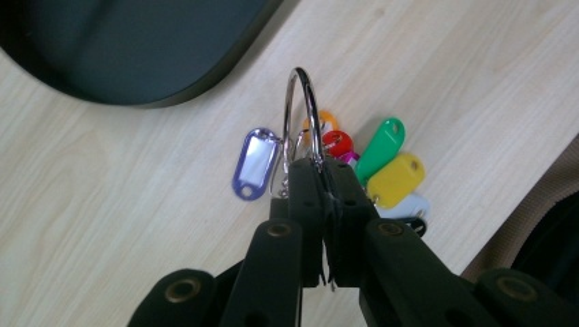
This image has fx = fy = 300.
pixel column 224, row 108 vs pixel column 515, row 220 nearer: pixel column 224, row 108
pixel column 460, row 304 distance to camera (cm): 5.0
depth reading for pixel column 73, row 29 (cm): 18.0
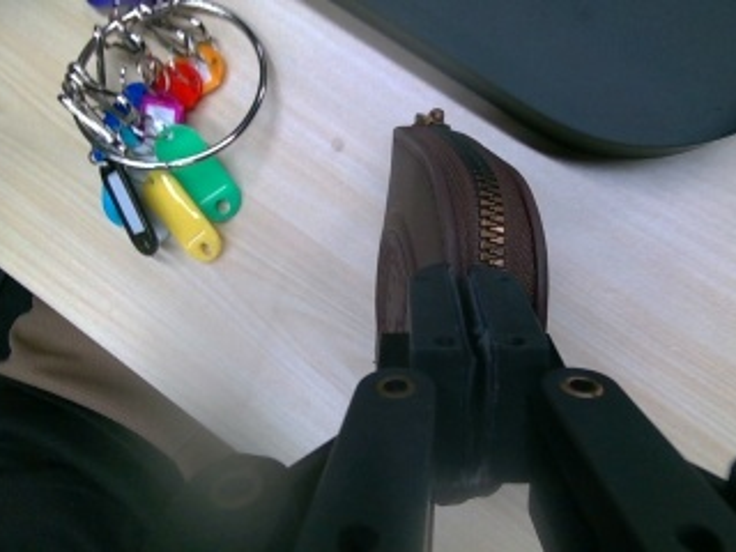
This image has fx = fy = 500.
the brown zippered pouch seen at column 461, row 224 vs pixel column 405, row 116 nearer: brown zippered pouch seen at column 461, row 224
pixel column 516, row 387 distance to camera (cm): 7.8
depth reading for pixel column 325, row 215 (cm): 23.4
